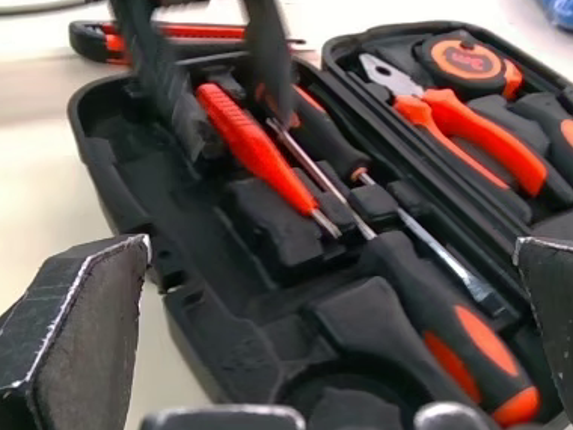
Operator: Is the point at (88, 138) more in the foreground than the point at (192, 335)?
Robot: no
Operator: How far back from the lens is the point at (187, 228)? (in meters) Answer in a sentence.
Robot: Seen from the camera, the point at (187, 228) lies at a depth of 0.263 m.
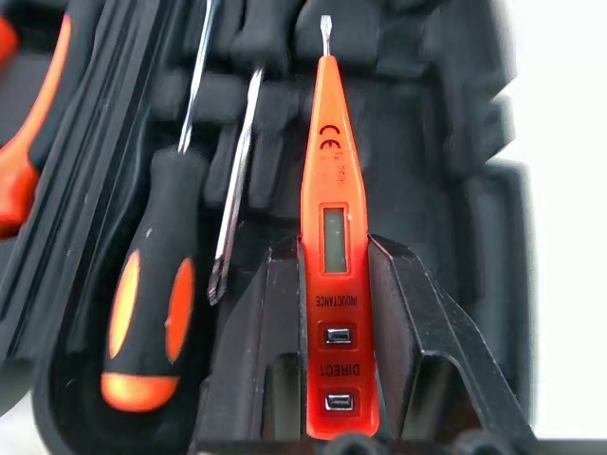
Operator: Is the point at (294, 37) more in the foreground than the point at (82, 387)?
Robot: no
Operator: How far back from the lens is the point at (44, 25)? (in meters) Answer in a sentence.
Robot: Seen from the camera, the point at (44, 25) lies at a depth of 0.146 m.
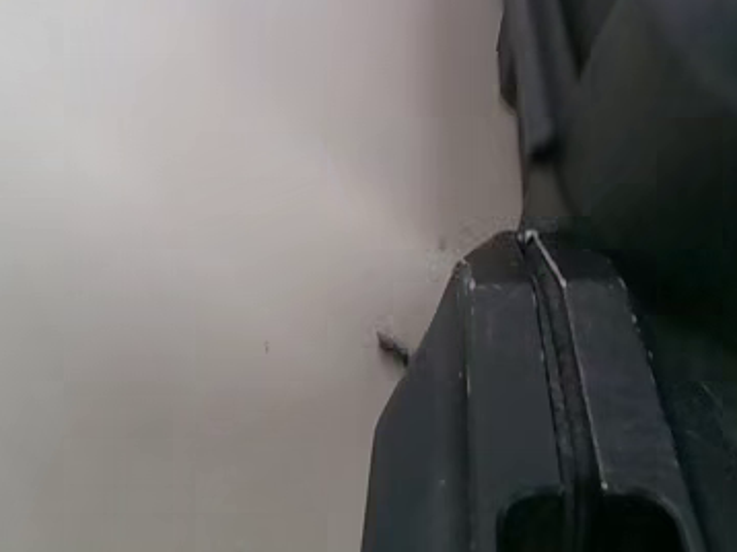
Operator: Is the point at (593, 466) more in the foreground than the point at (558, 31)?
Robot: yes
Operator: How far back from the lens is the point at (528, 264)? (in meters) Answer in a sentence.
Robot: Seen from the camera, the point at (528, 264) lies at a depth of 0.075 m.
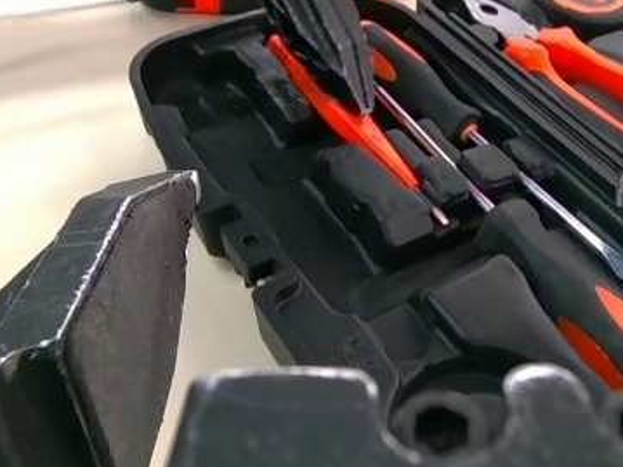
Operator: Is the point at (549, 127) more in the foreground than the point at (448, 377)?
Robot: no
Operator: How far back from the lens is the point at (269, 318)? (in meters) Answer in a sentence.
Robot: Seen from the camera, the point at (269, 318) lies at a depth of 0.210 m.
